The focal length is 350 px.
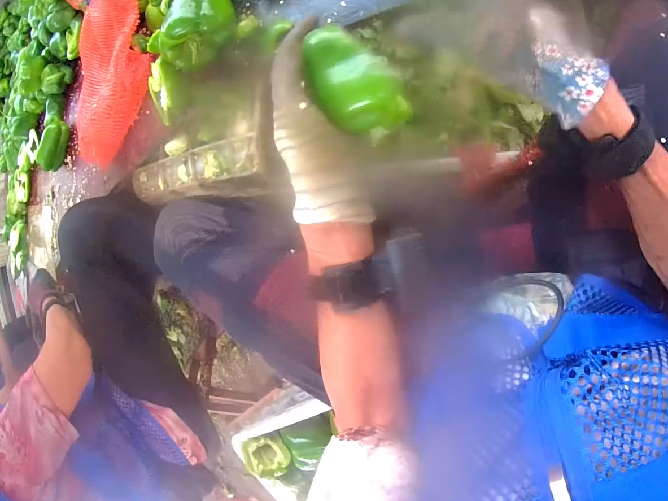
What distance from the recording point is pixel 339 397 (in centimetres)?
28.2

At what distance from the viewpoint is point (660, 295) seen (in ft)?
0.673

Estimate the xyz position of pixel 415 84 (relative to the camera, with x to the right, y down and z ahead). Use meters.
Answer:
(0.095, -0.218, 0.409)

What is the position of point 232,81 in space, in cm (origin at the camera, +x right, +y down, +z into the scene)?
(-13.4, -19.3, 36.6)

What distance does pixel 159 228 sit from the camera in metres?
0.348

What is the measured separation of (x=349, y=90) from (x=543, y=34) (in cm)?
13.1

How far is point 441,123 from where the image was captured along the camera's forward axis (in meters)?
0.387

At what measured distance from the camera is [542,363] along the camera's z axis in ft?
0.702

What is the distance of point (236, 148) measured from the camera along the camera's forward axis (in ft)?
1.292

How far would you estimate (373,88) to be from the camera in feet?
0.722

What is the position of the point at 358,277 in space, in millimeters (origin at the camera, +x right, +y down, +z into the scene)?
(18, 21, 266)

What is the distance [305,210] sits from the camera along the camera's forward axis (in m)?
0.247

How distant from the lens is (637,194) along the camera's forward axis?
164mm

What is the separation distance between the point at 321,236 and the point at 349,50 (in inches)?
5.29

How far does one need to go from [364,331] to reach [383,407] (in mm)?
75
